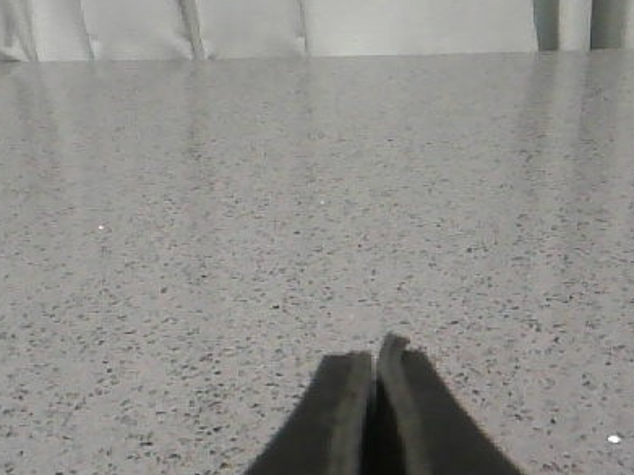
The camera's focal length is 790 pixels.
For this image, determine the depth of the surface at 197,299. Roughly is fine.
12 in.

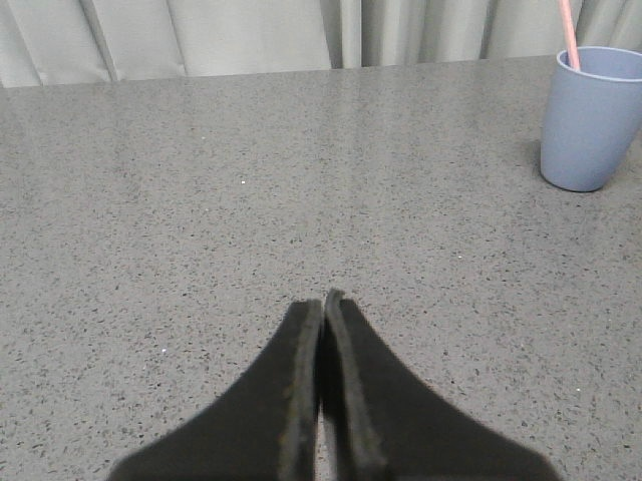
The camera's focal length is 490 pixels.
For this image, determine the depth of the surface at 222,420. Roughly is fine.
3 in.

